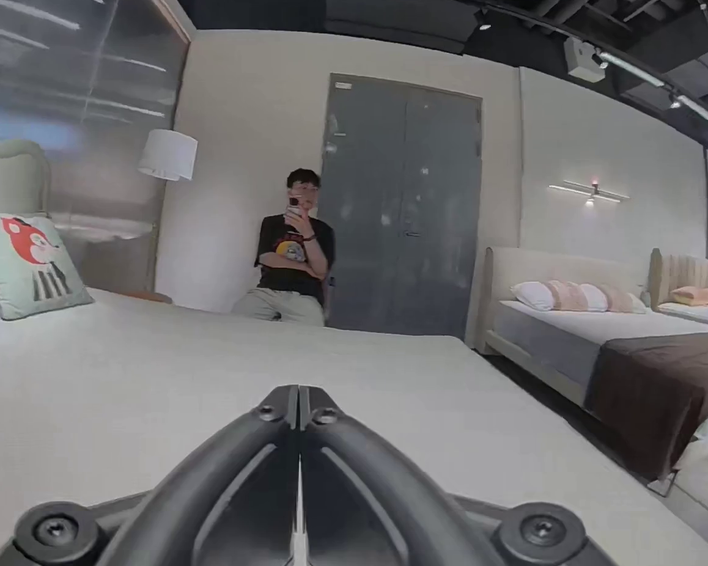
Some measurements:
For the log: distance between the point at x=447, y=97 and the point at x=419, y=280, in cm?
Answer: Just about 168.1cm.
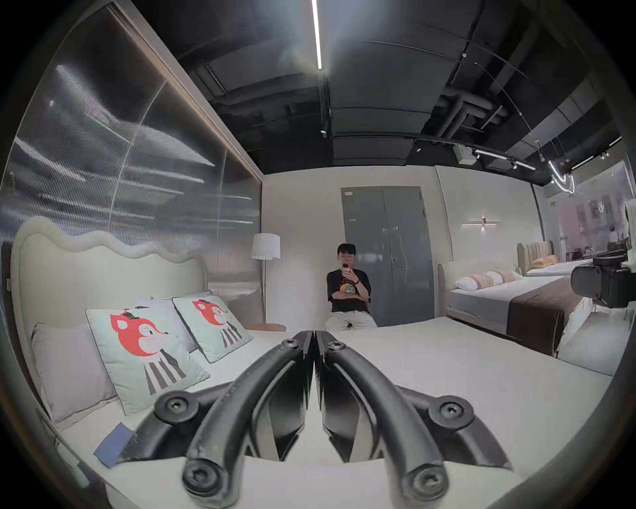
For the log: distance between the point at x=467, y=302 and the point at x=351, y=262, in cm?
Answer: Just about 173.4cm.
